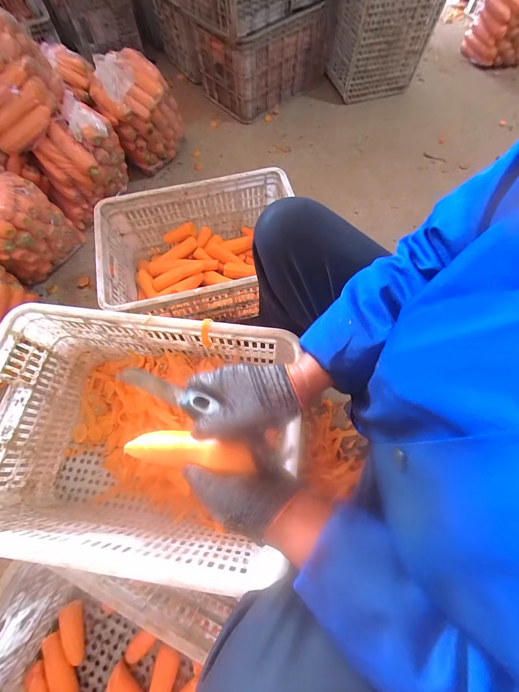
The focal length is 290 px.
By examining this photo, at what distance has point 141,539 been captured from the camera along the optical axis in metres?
0.528

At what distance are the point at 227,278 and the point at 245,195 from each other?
251 mm

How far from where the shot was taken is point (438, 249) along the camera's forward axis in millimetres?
289

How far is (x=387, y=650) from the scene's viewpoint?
22.1cm

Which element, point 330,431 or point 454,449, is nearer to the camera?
point 454,449

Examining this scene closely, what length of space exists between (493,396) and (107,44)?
2409 mm

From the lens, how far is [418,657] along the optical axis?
215 millimetres

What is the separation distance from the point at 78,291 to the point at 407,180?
1315mm

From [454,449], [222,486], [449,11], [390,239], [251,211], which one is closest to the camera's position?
[454,449]

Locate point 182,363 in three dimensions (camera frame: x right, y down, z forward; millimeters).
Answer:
(-186, 42, 687)

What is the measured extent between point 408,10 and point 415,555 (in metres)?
1.820

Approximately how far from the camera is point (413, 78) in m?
1.328

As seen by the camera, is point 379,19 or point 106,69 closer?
point 106,69

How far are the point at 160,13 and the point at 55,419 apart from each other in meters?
2.216

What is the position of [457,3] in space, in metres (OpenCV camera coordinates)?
(1.187, -2.058, 1.713)

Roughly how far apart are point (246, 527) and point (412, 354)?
0.738 feet

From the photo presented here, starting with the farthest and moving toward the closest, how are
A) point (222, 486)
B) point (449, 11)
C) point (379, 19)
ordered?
1. point (449, 11)
2. point (379, 19)
3. point (222, 486)

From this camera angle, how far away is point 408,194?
1091 mm

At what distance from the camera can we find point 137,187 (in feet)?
3.996

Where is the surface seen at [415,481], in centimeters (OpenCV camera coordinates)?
(13.3, 11.6, 24.4)

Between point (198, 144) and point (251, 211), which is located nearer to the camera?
point (251, 211)

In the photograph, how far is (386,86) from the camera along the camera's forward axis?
1345 mm

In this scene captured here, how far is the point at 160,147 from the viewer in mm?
1152
